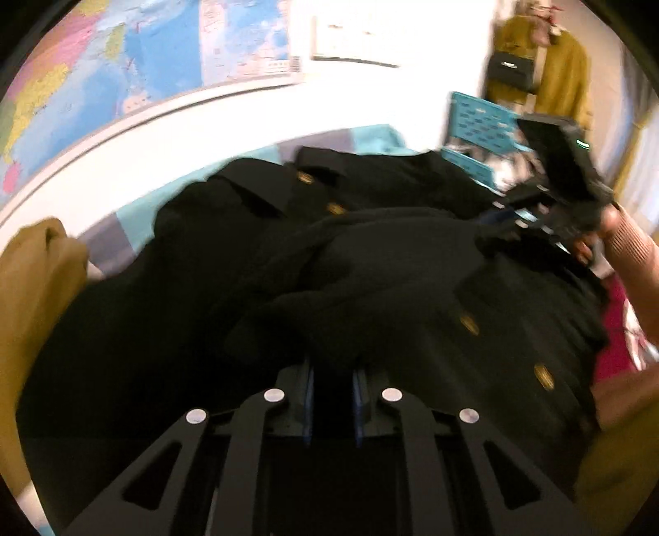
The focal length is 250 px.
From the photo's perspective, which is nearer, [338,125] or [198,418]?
[198,418]

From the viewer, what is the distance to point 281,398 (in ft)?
0.238

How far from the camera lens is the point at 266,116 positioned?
1.013 ft

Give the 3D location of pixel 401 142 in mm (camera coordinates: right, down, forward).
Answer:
(165, -325, 518)

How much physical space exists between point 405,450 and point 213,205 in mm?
231

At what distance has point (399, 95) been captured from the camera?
0.467 meters

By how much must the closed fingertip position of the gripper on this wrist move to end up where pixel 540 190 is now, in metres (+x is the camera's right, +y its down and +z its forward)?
(0.241, -0.137, 0.072)

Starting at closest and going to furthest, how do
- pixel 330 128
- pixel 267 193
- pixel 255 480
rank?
pixel 255 480, pixel 267 193, pixel 330 128

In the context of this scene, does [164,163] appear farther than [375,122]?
No

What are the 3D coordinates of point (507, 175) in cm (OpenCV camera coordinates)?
(64.3, -38.0, 70.3)

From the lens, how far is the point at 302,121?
35.7cm

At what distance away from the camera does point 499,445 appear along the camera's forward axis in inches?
1.85

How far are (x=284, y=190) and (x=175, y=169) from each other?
0.167 metres

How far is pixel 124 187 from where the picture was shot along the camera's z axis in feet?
0.695

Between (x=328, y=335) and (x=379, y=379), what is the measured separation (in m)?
0.029

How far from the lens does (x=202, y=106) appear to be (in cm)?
23.5

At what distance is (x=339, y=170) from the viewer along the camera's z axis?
27.7cm

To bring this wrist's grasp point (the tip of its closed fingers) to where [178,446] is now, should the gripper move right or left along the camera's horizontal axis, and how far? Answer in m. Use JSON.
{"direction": "left", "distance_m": 0.043}

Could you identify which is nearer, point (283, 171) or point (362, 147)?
point (283, 171)

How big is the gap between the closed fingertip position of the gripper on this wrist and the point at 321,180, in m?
0.213

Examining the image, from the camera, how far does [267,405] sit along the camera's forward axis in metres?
0.069

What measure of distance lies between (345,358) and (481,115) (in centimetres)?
87.4

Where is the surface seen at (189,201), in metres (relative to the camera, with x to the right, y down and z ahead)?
(-0.138, -0.076, 0.207)

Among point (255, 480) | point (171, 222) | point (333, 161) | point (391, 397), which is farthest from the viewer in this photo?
point (333, 161)

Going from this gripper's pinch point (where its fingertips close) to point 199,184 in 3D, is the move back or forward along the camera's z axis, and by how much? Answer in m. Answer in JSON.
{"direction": "forward", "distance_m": 0.089}

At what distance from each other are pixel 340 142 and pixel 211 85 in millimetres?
263

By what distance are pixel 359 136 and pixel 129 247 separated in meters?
0.447
